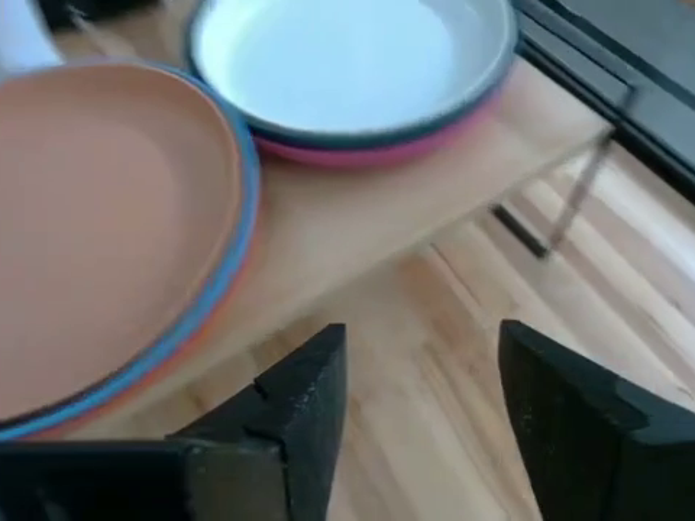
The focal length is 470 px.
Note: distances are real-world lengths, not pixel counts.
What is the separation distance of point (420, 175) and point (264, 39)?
0.464 ft

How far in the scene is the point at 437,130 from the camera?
0.785ft

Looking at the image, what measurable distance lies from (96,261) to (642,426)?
0.787 ft

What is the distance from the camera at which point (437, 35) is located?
304 millimetres

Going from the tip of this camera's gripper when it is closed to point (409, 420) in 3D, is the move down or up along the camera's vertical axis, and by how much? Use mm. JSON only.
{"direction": "down", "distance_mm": 96}

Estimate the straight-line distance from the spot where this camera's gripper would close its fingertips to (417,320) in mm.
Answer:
271

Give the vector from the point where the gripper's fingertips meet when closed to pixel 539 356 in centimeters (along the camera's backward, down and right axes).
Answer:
(2.6, -0.1, 1.6)

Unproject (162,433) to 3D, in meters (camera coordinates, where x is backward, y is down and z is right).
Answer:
(-0.342, 0.123, -0.130)

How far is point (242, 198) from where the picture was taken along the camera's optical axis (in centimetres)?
21.6

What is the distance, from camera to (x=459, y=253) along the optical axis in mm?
405

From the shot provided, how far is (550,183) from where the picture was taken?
437 mm

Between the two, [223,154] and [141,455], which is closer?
[141,455]

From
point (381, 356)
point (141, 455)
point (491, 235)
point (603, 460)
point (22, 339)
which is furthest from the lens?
point (491, 235)

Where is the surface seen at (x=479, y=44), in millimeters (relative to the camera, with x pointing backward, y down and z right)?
(-279, -131, 80)

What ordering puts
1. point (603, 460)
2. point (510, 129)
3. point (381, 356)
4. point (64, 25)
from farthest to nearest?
point (64, 25) > point (381, 356) > point (510, 129) > point (603, 460)

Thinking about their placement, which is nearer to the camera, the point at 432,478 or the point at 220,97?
the point at 220,97

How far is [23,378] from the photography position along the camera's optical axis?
192 mm

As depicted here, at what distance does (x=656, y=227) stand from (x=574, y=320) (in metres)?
0.128

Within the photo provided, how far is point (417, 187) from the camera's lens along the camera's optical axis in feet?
0.851

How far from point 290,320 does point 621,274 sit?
11.77 inches

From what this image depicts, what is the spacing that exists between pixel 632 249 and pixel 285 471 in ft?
1.377

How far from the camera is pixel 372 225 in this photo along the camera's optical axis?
0.249 metres

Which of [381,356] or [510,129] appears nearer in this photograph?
[510,129]

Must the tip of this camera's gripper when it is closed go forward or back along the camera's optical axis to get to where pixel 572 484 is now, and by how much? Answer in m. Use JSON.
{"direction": "back", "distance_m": 0.037}

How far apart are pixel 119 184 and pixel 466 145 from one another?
194 millimetres

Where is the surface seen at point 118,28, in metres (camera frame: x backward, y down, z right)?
(-0.628, -0.300, -0.295)

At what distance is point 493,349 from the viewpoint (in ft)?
1.171
